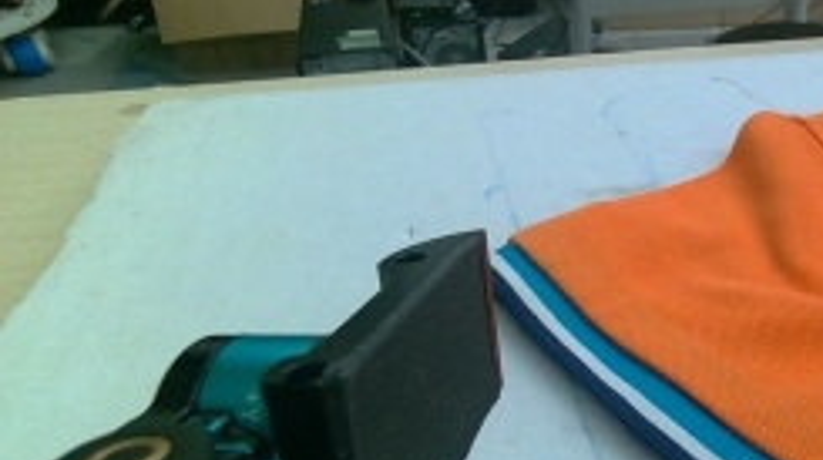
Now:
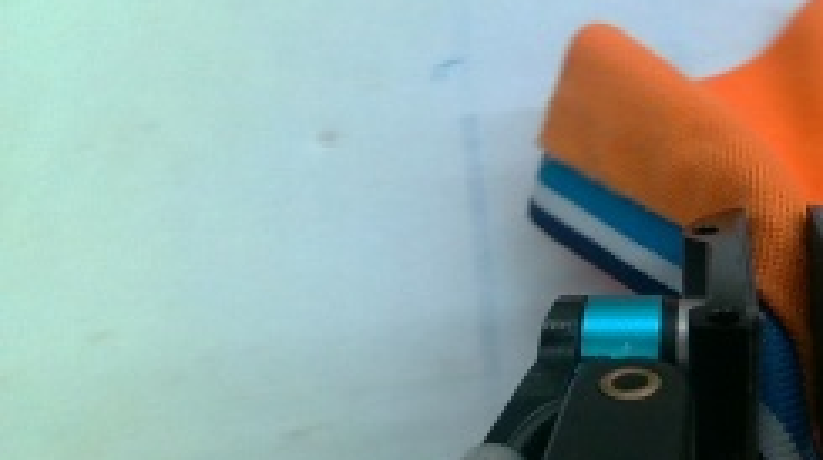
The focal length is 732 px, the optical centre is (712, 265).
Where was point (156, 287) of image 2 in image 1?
[297, 312]
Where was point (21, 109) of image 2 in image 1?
[183, 230]
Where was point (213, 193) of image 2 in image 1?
[332, 262]
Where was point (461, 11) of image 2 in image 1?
[497, 164]
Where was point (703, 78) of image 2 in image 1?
[675, 185]
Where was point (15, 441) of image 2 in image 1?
hidden
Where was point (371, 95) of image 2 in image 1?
[440, 207]
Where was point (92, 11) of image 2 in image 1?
[228, 180]
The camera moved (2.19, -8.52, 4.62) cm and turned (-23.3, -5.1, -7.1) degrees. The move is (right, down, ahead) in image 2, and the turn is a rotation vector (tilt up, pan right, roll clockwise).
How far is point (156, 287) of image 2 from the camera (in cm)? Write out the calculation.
Match in image 1: (297, 312)
Lens distortion: small
Corrected for the turn = (297, 312) rotated by (23.3, 5.1, 7.1) degrees = (370, -41)
Parallax in y = -41 - 287 = -328 px
Pixels from centre = -41 - 265 = -306 px
Depth = (focal length * move down - pixels from centre * move ahead) / parallax = (732 * (-8.52) - (-306) * 4.62) / (-328) = (-6236.64 - (-1413.72)) / (-328) = -4822.92 / (-328) = 14.7 cm
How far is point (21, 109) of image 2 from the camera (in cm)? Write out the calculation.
Match in image 1: (183, 230)
Lens distortion: small
Corrected for the turn = (183, 230) rotated by (23.3, 5.1, 7.1) degrees = (246, -149)
Parallax in y = -149 - 109 = -258 px
Pixels from centre = -149 - 265 = -414 px
Depth = (focal length * move down - pixels from centre * move ahead) / parallax = (732 * (-8.52) - (-414) * 4.62) / (-258) = (-6236.64 - (-1912.68)) / (-258) = -4323.96 / (-258) = 16.8 cm
